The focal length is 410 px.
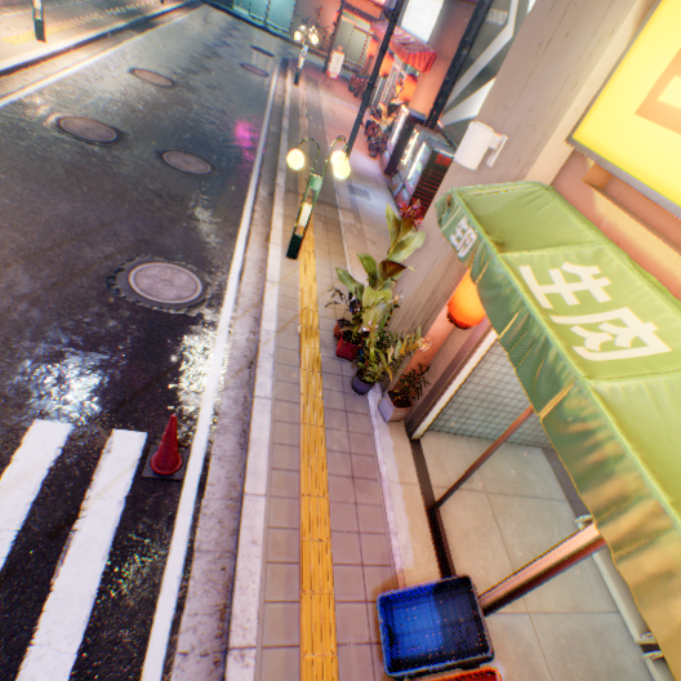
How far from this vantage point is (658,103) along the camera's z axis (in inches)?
115

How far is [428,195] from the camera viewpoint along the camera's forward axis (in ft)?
38.8

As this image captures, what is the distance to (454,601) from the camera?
3.77 meters

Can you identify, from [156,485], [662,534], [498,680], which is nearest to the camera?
[662,534]

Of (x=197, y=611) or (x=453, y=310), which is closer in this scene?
(x=197, y=611)

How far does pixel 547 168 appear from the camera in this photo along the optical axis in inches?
158

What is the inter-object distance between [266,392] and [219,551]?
2027 millimetres

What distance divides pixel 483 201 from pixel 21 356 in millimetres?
5364

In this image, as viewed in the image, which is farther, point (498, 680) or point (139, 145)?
point (139, 145)

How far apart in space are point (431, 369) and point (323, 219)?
6006 mm

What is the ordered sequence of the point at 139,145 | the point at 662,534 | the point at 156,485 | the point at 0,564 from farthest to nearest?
the point at 139,145 → the point at 156,485 → the point at 0,564 → the point at 662,534

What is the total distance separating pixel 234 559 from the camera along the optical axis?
13.3ft

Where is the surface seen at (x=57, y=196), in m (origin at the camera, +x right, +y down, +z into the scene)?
(-4.85, -2.46, 7.57)

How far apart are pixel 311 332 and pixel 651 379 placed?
5.26 metres

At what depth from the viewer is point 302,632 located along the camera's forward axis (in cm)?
361

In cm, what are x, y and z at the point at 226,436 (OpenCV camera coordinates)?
(-137, 118, 509)

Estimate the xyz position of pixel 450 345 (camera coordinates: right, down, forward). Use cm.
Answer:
(143, 7, 523)

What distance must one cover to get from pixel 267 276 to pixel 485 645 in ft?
20.4

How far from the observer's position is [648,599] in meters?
1.50

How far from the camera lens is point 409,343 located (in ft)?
17.5

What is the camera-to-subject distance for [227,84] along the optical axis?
55.8 feet

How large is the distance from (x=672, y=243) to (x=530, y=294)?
1.33 m

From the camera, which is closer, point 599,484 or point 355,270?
point 599,484
